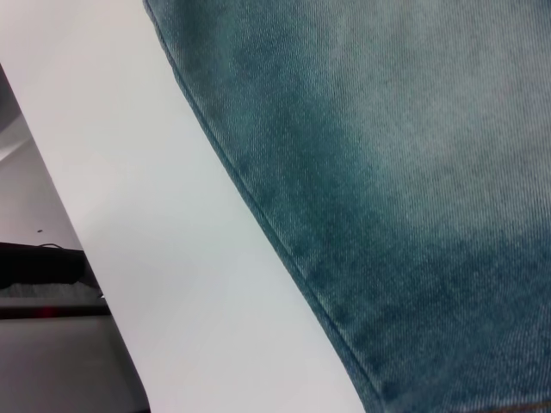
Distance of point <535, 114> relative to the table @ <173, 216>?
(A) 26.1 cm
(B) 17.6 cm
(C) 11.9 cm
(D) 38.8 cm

(B) 17.6 cm

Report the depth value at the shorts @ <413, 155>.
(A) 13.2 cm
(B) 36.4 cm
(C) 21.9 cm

(C) 21.9 cm

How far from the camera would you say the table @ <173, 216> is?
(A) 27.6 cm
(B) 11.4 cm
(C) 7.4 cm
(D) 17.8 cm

(A) 27.6 cm

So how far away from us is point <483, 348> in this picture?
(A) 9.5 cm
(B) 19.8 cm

(B) 19.8 cm

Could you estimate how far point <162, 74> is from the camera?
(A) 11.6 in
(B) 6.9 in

(A) 11.6 in

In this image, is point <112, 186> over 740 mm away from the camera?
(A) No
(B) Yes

(A) No

